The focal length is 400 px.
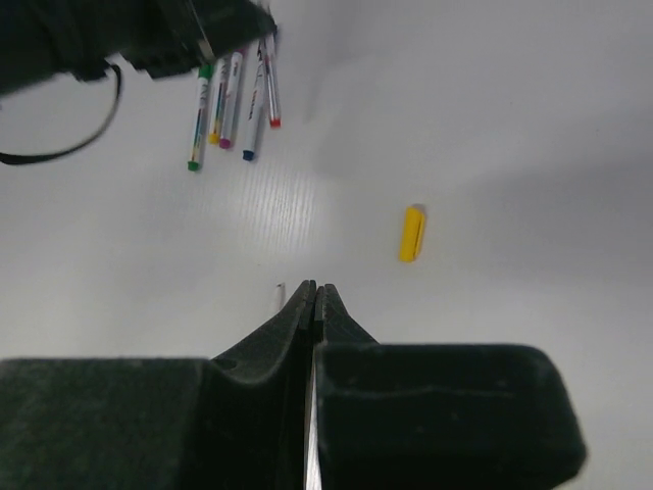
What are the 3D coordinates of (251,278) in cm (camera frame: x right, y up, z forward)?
(-7.4, -3.2, 36.0)

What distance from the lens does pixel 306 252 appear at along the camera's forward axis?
344 mm

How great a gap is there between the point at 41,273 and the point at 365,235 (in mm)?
400

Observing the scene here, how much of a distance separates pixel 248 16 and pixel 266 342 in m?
0.265

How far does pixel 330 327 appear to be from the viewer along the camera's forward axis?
97 millimetres

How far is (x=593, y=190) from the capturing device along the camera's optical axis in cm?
27.2

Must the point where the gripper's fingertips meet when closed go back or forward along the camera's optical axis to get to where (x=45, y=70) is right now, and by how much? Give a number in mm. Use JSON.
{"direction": "forward", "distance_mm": 44}

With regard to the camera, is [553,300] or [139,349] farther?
[139,349]

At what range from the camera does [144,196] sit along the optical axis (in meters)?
0.427

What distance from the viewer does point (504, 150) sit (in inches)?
11.75

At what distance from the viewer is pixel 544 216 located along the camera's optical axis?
281 millimetres

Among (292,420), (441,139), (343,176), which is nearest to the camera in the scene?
(292,420)

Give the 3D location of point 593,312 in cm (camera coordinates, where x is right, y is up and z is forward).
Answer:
(17.0, -4.6, 26.0)

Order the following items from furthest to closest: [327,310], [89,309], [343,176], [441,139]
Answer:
[89,309]
[343,176]
[441,139]
[327,310]

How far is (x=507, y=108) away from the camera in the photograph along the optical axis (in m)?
0.303

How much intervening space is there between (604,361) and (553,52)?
22.3cm

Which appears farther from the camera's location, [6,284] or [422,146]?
[6,284]

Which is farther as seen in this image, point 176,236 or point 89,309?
point 89,309

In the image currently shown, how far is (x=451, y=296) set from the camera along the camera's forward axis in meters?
0.295

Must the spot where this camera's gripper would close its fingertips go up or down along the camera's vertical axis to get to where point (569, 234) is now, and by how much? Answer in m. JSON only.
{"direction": "up", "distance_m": 0.022}

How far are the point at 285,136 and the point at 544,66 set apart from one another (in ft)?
0.719

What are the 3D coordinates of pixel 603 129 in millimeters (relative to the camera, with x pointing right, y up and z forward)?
(187, 78, 276)

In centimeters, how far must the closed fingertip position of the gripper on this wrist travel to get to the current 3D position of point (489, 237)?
18.5

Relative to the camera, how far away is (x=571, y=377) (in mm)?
258

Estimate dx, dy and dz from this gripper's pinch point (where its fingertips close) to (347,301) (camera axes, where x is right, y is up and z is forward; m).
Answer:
(0.014, -0.031, 0.174)

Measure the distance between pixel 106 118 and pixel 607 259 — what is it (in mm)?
522

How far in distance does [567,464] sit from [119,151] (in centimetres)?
51.3
